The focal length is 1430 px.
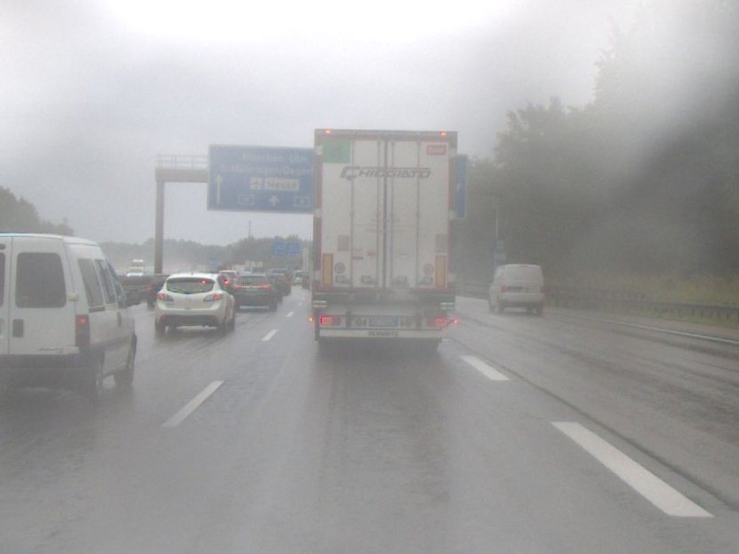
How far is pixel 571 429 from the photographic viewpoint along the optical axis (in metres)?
14.1

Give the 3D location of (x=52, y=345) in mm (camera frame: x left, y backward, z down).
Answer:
(3407, -15427, 706)

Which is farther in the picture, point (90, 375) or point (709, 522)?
point (90, 375)

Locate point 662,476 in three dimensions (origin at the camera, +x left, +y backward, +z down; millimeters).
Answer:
(-2250, -10924, 1460)

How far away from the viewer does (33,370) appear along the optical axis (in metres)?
15.4

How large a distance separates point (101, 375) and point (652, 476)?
683cm

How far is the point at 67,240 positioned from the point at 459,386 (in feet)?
38.0

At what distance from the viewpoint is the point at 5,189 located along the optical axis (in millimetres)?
15533

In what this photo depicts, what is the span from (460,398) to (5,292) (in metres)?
11.8

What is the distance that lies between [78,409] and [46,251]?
5.48 ft

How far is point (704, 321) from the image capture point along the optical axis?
55.1 m

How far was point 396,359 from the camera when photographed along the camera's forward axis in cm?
2569

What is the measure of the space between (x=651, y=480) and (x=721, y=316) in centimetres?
4643

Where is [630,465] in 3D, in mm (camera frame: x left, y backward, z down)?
(-2114, -11524, 1451)

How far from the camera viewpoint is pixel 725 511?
916 cm

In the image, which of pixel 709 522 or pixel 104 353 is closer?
pixel 709 522

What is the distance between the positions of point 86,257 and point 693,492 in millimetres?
8312

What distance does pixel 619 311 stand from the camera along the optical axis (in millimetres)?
70346

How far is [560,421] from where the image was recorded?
15034 millimetres

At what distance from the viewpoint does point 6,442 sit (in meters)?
15.4
